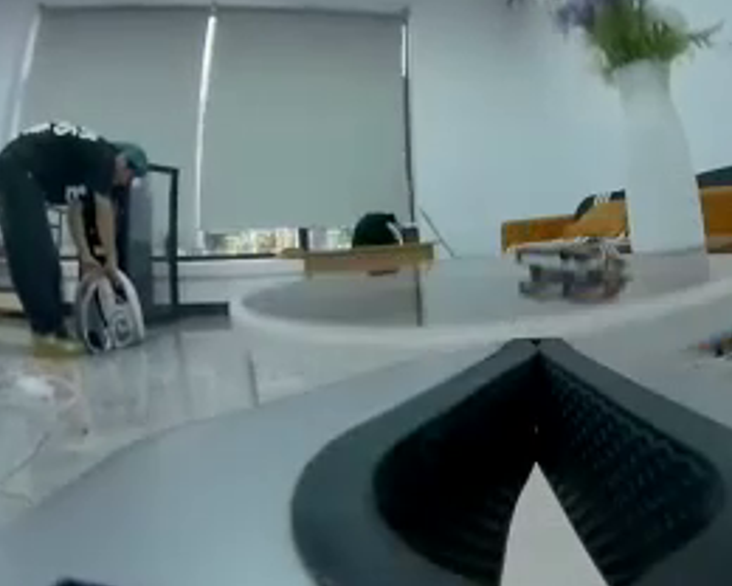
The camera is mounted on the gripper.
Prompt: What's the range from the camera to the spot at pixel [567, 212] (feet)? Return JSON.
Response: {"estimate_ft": 9.4}

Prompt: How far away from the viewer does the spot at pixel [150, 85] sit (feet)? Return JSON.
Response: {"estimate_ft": 10.6}

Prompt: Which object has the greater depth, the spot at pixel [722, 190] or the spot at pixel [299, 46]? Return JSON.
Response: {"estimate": "spot at pixel [299, 46]"}

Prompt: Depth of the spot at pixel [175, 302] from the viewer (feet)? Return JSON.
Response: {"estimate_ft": 10.2}

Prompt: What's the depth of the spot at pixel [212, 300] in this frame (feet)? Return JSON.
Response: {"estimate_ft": 10.8}

